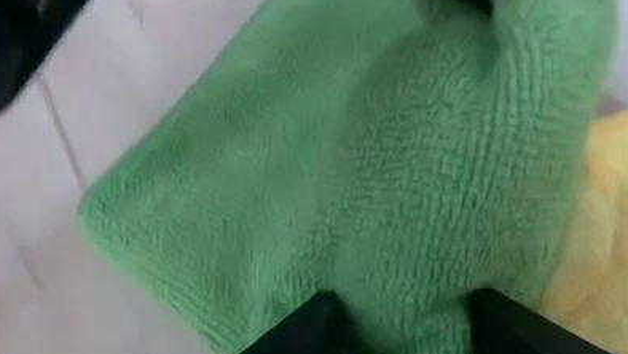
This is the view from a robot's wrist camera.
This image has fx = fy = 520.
* **the surface at x=606, y=120 distance from the surface at x=372, y=112:** 6 cm
* **lens-to-surface at x=335, y=212 distance:** 11 cm
* **measured depth of the surface at x=512, y=15:** 10 cm
* **the surface at x=606, y=120 distance to camera:** 13 cm
* **the surface at x=64, y=139 z distance from camera:** 18 cm
* **straight-line distance the surface at x=295, y=313 to the surface at x=64, y=139:** 13 cm
* **camera-to-surface at x=295, y=313 distance:** 9 cm
